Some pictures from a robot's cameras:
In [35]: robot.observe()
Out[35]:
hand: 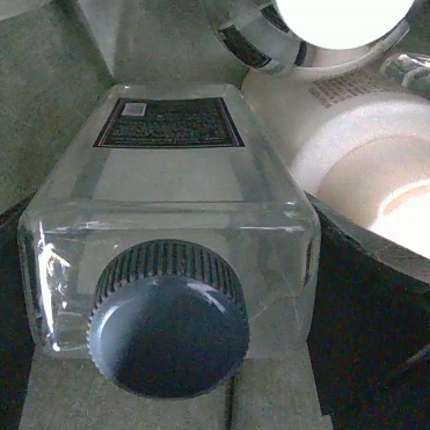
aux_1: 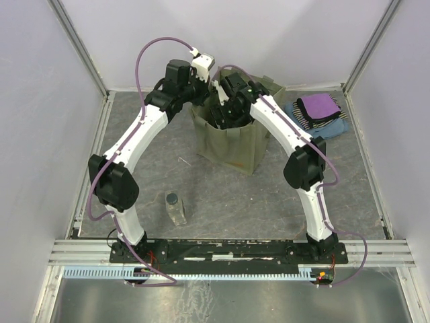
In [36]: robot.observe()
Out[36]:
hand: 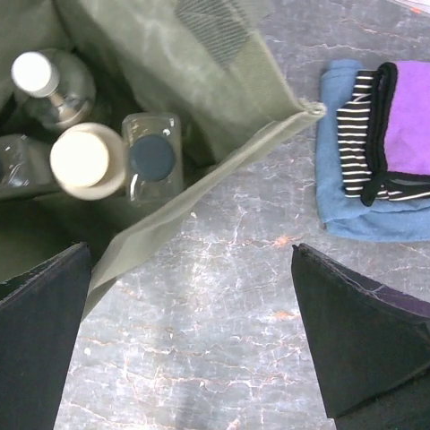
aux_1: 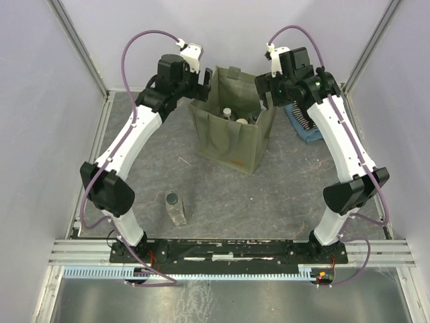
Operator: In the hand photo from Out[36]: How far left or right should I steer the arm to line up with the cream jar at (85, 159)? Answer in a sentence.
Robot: The arm's lateral step to align the jaws with the cream jar at (85, 159) is 0.086 meters to the left.
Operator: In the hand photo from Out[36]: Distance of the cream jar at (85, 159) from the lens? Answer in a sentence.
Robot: The camera is separated from the cream jar at (85, 159) by 0.284 meters.
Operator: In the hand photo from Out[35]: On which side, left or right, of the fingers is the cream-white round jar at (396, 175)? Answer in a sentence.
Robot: To reach the cream-white round jar at (396, 175), the hand has to go right.
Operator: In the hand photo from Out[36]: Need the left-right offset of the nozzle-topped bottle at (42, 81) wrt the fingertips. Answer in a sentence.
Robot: The side offset from the fingertips to the nozzle-topped bottle at (42, 81) works out to 0.115 meters to the left.
